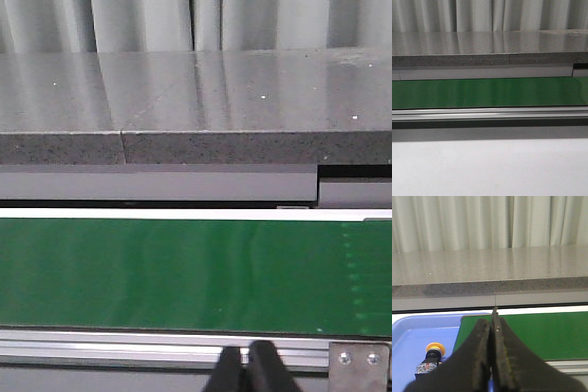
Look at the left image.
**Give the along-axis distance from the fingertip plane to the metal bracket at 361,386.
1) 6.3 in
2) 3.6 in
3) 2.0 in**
1

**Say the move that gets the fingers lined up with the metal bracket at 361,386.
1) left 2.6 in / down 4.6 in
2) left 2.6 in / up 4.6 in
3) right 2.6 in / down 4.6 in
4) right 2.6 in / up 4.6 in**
3

